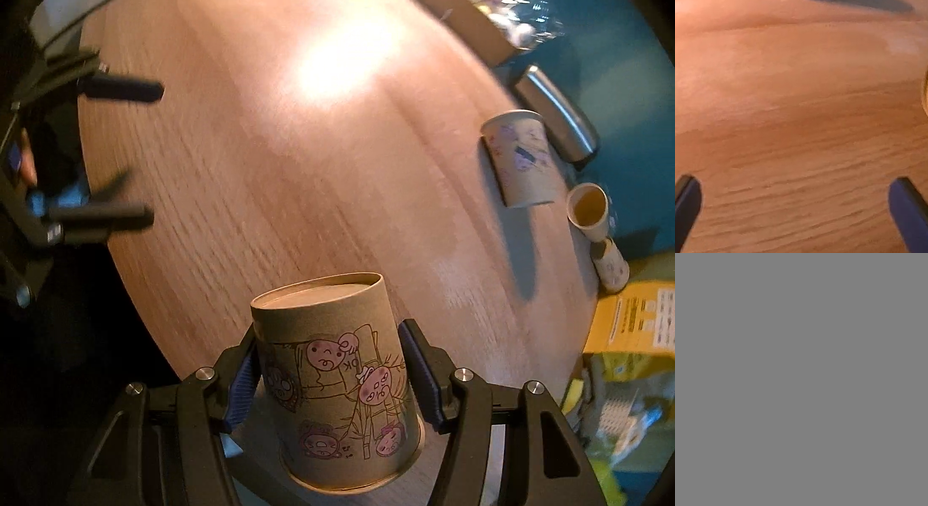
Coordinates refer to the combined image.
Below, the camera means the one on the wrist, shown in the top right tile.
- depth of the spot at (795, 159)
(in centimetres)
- About 17.4 centimetres from the camera.
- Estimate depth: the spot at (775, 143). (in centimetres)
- It's roughly 17.8 centimetres from the lens.
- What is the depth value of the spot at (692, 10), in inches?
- Depth: 10.1 inches.
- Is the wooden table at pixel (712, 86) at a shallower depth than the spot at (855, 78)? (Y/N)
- Y
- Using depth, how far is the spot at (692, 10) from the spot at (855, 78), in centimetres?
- Roughly 17.8 centimetres in a straight line.
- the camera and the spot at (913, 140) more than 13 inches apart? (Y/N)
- N
